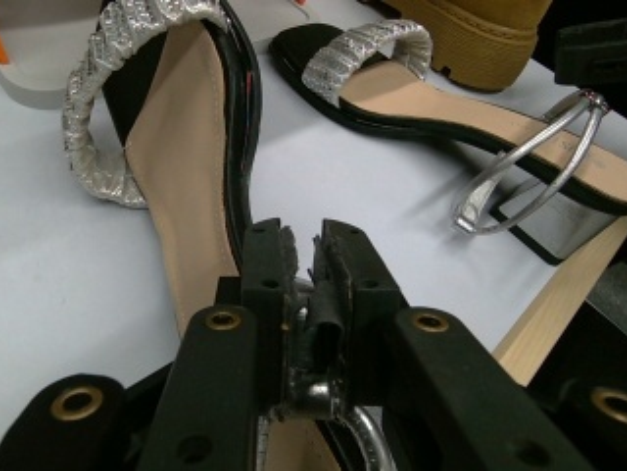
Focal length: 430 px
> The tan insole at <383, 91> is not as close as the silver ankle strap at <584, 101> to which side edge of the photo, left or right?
right
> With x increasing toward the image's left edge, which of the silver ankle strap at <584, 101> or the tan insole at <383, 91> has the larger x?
the tan insole
